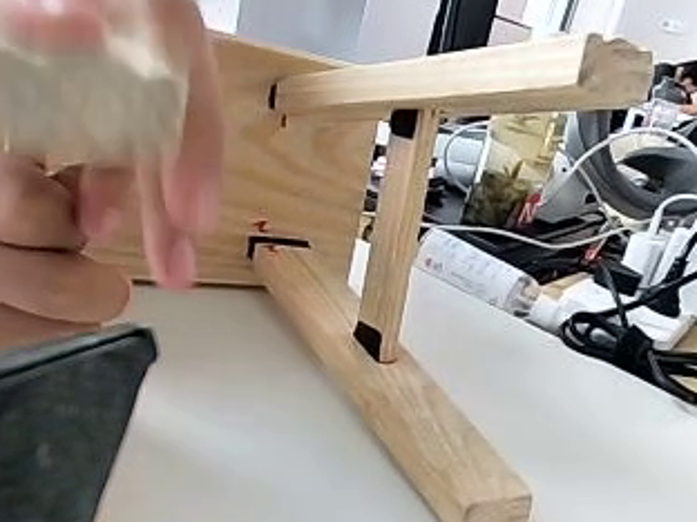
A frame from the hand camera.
Give me the range from the camera to the partly built stool @ column 423, row 438.
293 millimetres
Who's farther from the camera here, point column 144, row 409 or point column 307, row 117?
Point column 307, row 117
Going by depth from the camera, is point column 468, row 317 the nearer one relative to point column 296, row 146? Reply YES or NO.
NO
I need to know which is nearer the camera, point column 653, row 358 or point column 322, row 337.
Point column 322, row 337
Find the depth of point column 336, row 175.
419 millimetres
